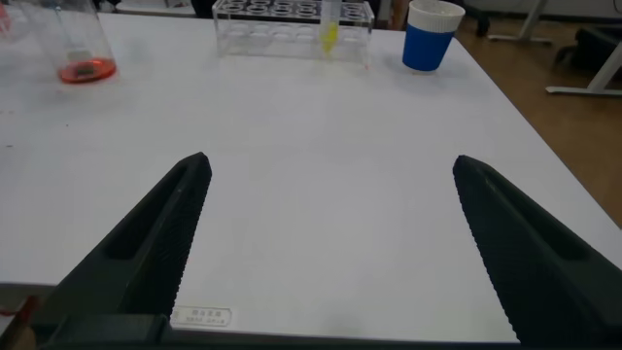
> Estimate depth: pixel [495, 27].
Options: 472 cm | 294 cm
294 cm
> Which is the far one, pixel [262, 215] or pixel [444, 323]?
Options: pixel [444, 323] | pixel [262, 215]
pixel [262, 215]
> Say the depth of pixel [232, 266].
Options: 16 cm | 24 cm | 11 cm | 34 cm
24 cm
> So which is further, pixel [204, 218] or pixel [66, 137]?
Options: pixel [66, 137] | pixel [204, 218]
pixel [66, 137]
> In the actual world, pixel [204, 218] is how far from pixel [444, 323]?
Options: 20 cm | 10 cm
20 cm
